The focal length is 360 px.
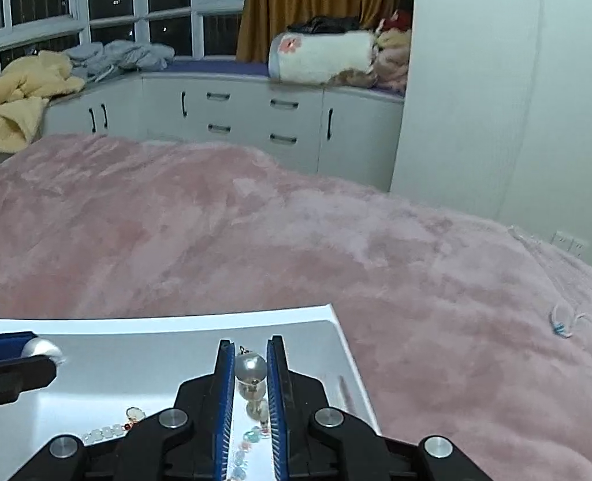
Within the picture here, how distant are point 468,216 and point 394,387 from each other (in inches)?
16.12

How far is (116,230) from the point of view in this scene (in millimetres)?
423

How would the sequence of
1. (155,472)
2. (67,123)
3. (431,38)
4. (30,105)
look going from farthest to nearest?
(67,123) > (30,105) > (431,38) > (155,472)

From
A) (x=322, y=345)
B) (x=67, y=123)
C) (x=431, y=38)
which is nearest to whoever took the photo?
(x=322, y=345)

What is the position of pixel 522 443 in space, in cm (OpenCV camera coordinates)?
(24.3, 20.0, 26.6)

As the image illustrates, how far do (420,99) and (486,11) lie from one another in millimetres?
366

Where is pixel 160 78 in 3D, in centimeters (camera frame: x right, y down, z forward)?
(-70.1, -88.9, 167.3)

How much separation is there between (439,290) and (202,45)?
2.343 meters

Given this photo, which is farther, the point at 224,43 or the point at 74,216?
the point at 224,43

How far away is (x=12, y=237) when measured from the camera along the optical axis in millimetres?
479

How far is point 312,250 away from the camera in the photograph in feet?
1.594

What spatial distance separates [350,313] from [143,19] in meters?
2.763

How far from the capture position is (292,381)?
96 mm

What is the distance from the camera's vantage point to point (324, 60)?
1297 millimetres

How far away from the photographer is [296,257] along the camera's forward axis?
0.467m

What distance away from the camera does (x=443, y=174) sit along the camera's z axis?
1066 mm

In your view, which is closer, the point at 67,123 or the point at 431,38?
the point at 431,38

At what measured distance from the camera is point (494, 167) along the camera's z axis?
0.984 m

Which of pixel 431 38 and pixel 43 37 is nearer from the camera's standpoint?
pixel 431 38

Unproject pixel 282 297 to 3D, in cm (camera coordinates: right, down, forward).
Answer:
(-1.6, 6.5, 40.8)

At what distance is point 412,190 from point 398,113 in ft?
1.243

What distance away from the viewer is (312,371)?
0.318 metres

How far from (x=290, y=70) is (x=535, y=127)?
966 mm
